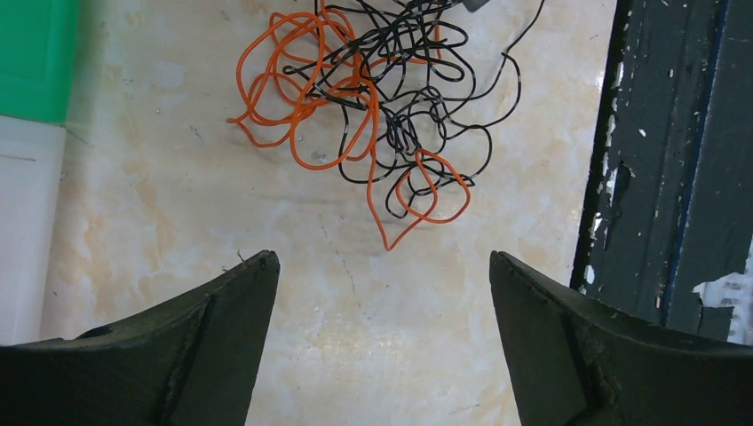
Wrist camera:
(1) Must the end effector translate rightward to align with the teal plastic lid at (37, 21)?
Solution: no
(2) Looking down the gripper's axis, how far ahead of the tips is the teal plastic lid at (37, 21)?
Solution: 7.1 cm
